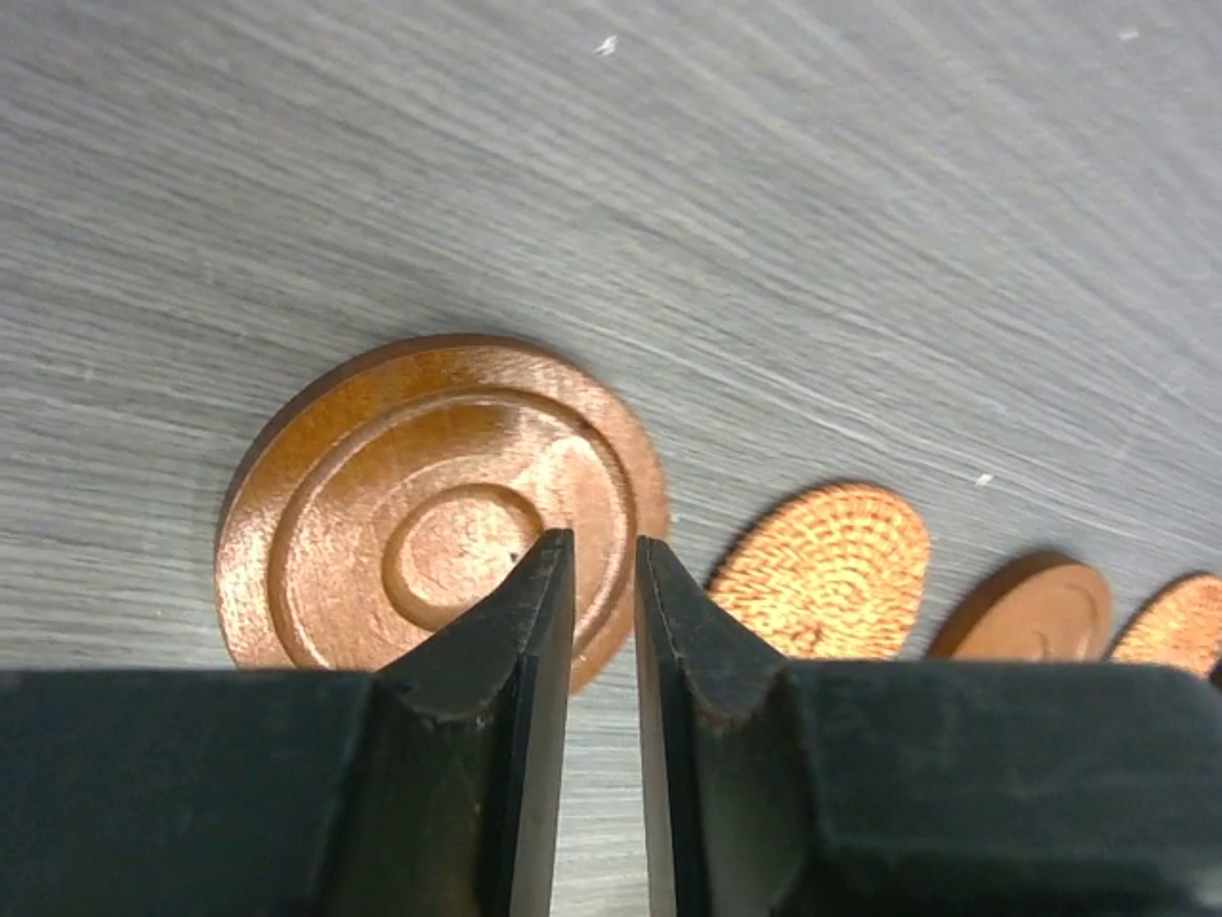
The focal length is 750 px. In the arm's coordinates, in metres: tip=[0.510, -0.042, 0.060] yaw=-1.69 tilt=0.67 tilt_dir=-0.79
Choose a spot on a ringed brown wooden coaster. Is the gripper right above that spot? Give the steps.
Ringed brown wooden coaster: pixel (1041, 610)
Where the gripper would land: (533, 481)
Offset right in the image ≈ 0.220 m
Offset up in the image ≈ -0.098 m
Image right, in the arm's axes = (cos(yaw), sin(yaw)) = (cos(-1.69), sin(-1.69)) = (-0.119, -0.993)
Image up, in the arm's axes = (-sin(yaw), cos(yaw)) = (0.993, -0.119)
Move = offset right × image right + offset up × image up = 0.220 × (-0.119, -0.993) + (-0.098) × (0.993, -0.119) = (-0.123, -0.207) m
Goal = tip + move = (0.510, -0.042) + (-0.123, -0.207) = (0.387, -0.249) m
Distance to move = √((-0.123)² + (-0.207)²) = 0.241 m
Lined up (within 0.02 m)? 0.241 ≥ 0.02, so no
